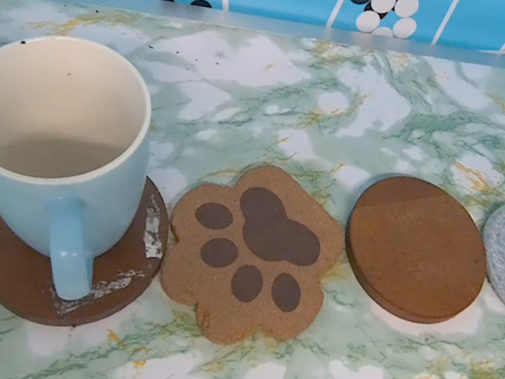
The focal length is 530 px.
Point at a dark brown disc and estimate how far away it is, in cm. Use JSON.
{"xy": [19, 281], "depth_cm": 31.4}
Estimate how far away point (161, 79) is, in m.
0.433
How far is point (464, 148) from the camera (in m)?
0.483
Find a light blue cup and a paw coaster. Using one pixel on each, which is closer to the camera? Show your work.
Light blue cup: at (51, 141), depth ≈ 30.6 cm
Paw coaster: at (252, 255), depth ≈ 36.5 cm
Depths: 30.6 < 36.5
Closer to the camera: light blue cup
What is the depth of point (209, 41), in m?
0.468
